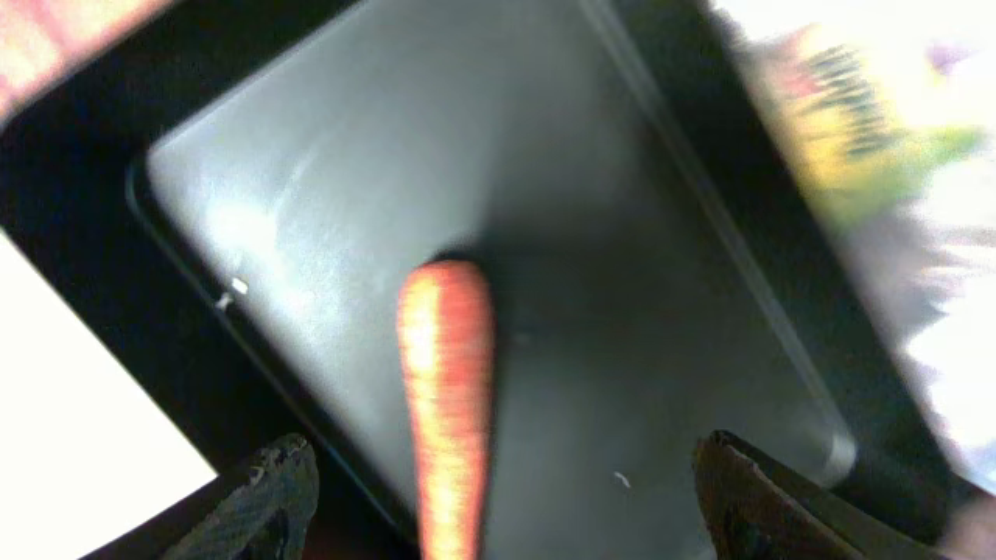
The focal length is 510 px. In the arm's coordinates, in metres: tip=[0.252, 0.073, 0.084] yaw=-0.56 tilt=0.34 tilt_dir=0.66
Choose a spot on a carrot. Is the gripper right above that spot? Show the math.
Carrot: pixel (444, 406)
Going straight down, the gripper lands at: (472, 354)
Gap right in the picture ≈ -0.009 m
Gap up in the picture ≈ -0.016 m
Picture right, in the arm's axes = (cos(yaw), sin(yaw)) = (cos(-0.56), sin(-0.56)) = (0.847, -0.531)
Picture up, in the arm's axes = (-sin(yaw), cos(yaw)) = (0.531, 0.847)
Move = gap right × picture right + gap up × picture up = -0.009 × (0.847, -0.531) + (-0.016) × (0.531, 0.847) = (-0.016, -0.009) m
Target = tip + move = (0.252, 0.073) + (-0.016, -0.009) = (0.236, 0.064) m
Distance to move = √((-0.016)² + (-0.009)²) = 0.018 m
Lined up (within 0.02 m)? 0.018 < 0.02, so yes
